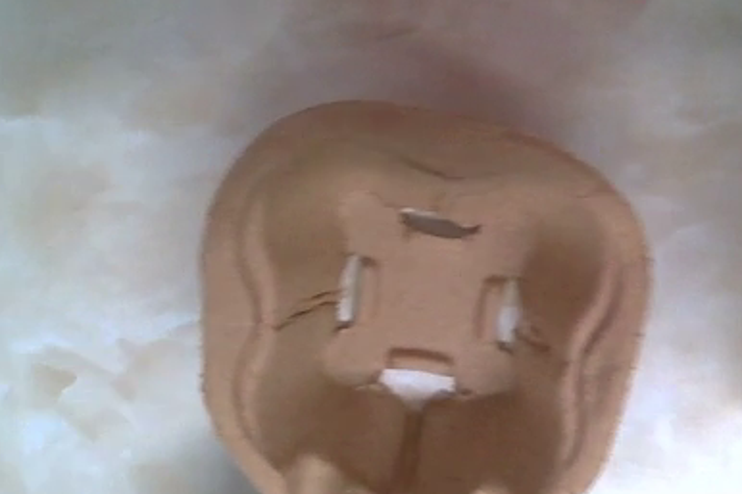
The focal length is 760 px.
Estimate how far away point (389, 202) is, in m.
0.217
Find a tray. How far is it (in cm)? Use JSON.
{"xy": [427, 337], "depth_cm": 22.5}
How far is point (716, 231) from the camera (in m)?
0.227
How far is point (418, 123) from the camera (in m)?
0.169
